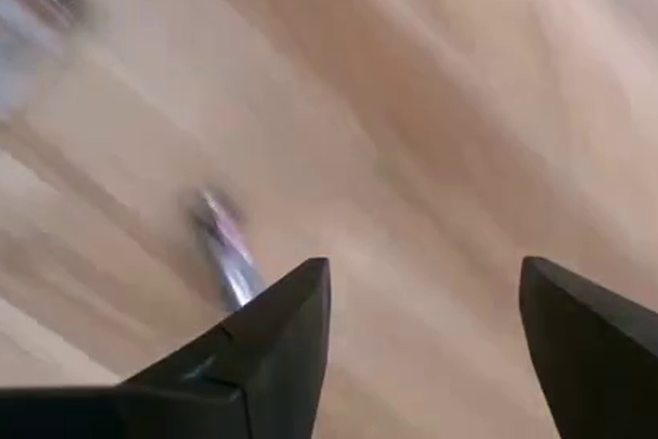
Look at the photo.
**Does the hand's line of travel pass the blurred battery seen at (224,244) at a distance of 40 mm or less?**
no

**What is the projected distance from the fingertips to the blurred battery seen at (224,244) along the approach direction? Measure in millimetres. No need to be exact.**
Looking down the gripper's axis, the fingertips are behind the blurred battery seen at (224,244) by 79 mm.

